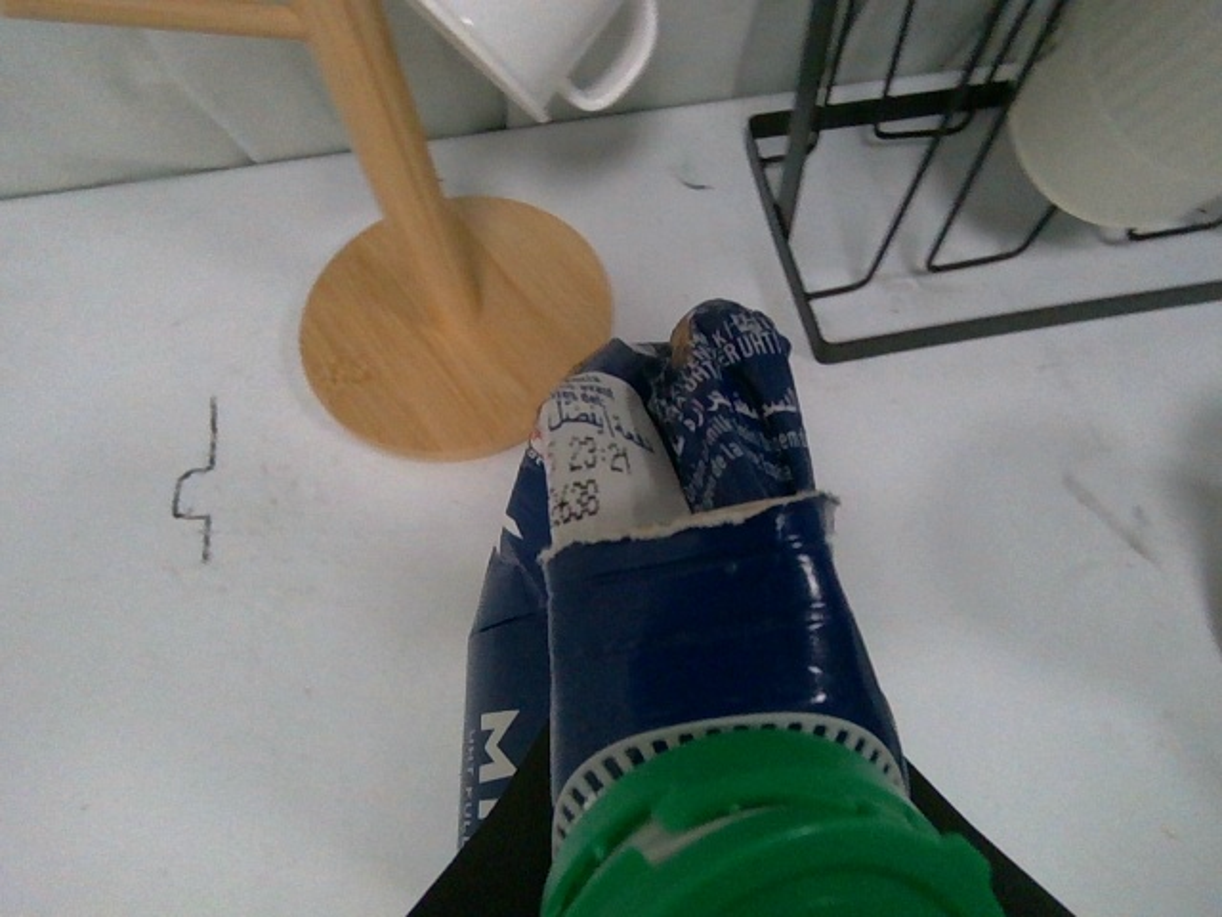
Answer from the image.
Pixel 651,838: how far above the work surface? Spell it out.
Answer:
nineteen centimetres
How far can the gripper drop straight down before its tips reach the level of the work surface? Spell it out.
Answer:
fifteen centimetres
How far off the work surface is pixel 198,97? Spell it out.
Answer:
five centimetres
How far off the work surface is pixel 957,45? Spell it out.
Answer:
three centimetres
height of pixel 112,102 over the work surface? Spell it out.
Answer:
six centimetres
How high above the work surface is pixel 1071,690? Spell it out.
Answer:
zero centimetres
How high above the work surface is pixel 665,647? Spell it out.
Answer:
twenty centimetres
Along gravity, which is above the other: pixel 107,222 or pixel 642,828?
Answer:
pixel 642,828
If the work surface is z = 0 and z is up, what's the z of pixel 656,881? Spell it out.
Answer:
twenty centimetres
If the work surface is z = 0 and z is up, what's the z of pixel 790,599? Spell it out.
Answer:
twenty centimetres
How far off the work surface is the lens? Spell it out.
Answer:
twenty-six centimetres
